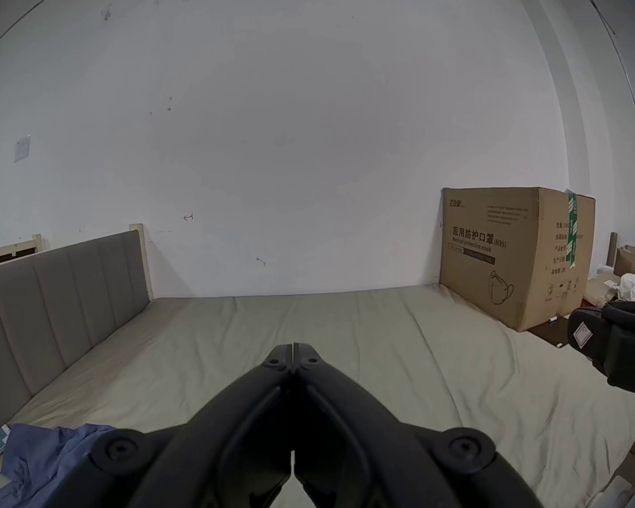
Question: Based on this photo, what's the distance between point (347, 76) and point (99, 370)?
A: 311 centimeters
B: 151 centimeters
Answer: B: 151 centimeters

Question: Based on this photo, what's the distance between point (272, 261) and point (209, 299)?
A: 16 centimeters
B: 34 centimeters
Answer: B: 34 centimeters

Question: Based on this photo, what's the distance between point (393, 407) and point (413, 78)?
A: 72 centimeters
B: 506 centimeters
C: 138 centimeters
D: 264 centimeters
Answer: C: 138 centimeters

Question: depth of point (393, 407)
A: 47 centimeters
B: 27 centimeters
C: 16 centimeters
D: 9 centimeters
Answer: A: 47 centimeters

Question: Point (347, 76): how much farther than point (99, 370)?
A: 540 centimeters
B: 247 centimeters
C: 113 centimeters
D: 52 centimeters
Answer: D: 52 centimeters

